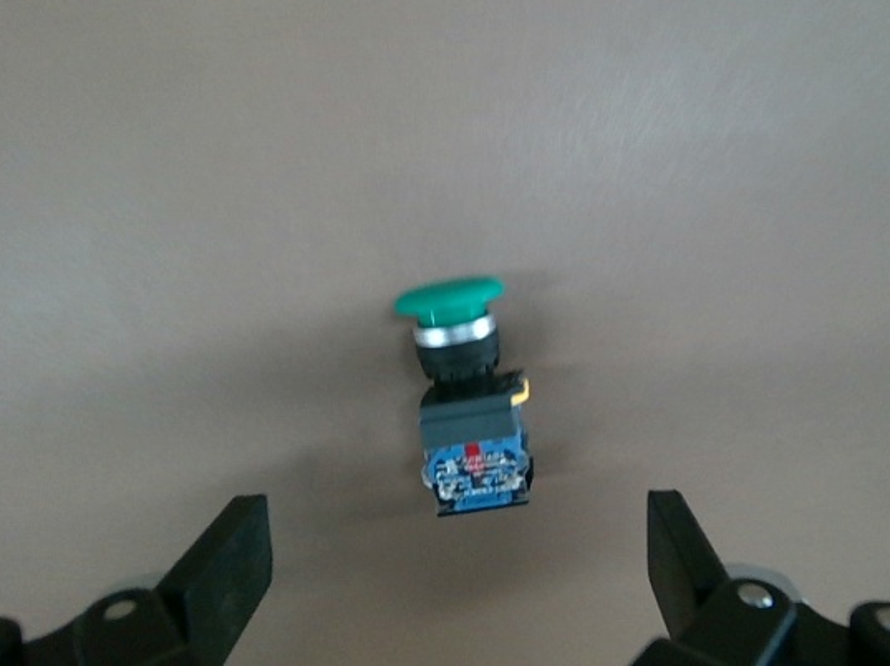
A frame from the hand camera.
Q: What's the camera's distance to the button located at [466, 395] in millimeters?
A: 220
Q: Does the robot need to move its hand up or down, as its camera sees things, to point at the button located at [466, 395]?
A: up
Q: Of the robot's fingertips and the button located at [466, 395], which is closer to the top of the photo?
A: the button located at [466, 395]
